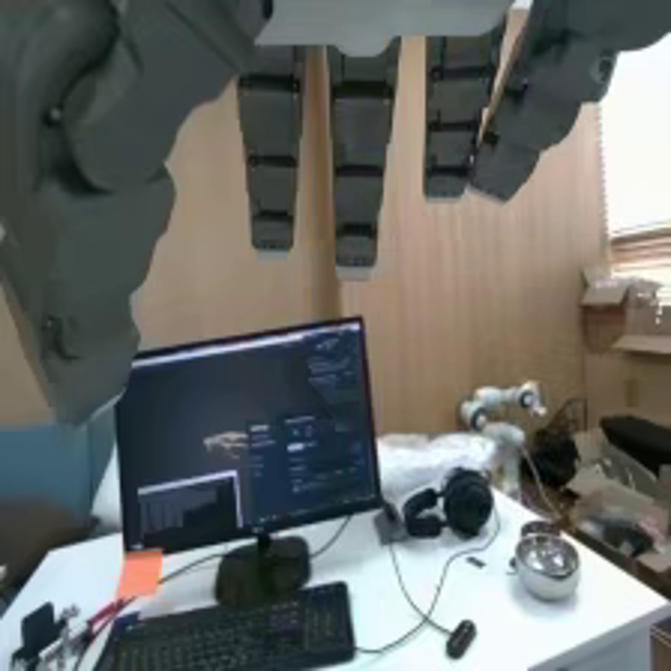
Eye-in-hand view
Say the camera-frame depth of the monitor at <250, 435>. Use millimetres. It's 892 millimetres away.
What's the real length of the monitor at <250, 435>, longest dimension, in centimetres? About 53.2 centimetres.
